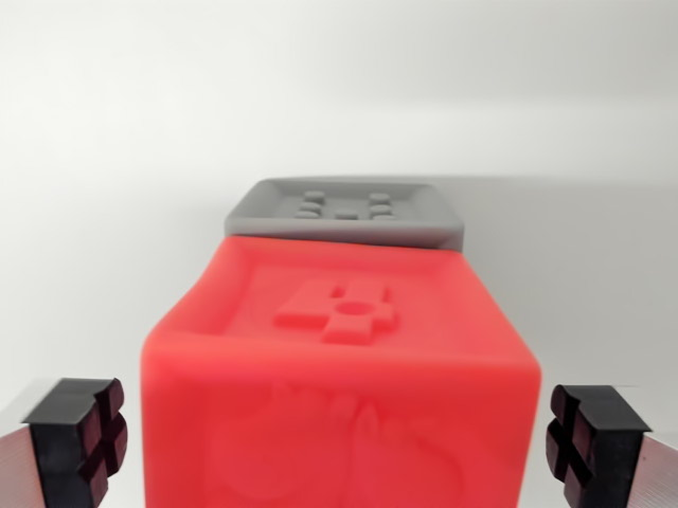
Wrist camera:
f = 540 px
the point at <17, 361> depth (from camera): 7.3 in
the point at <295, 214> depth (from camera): 5.2 in
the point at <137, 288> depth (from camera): 7.0 in
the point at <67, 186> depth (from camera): 6.6 in
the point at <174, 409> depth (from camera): 2.9 in
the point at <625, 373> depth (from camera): 7.3 in
